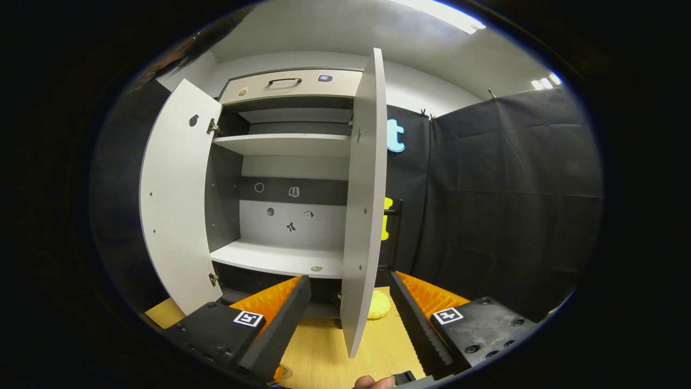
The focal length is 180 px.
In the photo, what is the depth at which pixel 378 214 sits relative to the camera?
21.0 centimetres

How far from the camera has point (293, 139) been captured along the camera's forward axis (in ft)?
1.576

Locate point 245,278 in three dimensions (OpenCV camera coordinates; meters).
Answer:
(-0.492, 0.439, 0.653)

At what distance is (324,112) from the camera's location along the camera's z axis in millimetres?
591

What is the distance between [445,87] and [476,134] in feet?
4.759

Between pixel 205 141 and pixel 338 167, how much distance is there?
22.49 inches

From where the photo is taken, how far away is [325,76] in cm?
44.5

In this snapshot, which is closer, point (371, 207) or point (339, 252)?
point (371, 207)

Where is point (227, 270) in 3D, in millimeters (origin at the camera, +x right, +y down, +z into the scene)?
(-506, 345, 549)

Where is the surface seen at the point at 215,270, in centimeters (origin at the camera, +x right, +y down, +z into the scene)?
(-48.8, 30.3, 45.4)

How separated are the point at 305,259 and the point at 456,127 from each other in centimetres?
124.3

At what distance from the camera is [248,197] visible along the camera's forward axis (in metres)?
0.725

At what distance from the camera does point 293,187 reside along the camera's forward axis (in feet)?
2.477

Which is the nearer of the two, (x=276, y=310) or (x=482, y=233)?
(x=276, y=310)

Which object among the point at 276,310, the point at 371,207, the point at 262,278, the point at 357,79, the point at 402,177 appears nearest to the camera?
the point at 276,310

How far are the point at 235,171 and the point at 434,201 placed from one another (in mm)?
1184

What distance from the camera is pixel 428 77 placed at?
1.445 meters

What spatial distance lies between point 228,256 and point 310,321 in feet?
1.480

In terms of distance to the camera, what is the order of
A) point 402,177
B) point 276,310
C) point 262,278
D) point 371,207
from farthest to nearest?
point 402,177
point 262,278
point 371,207
point 276,310

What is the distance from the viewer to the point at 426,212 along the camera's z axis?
3.680 ft

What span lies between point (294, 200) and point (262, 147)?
30.4 cm

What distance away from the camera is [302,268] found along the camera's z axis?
0.521 metres

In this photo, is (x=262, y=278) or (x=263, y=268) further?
(x=262, y=278)
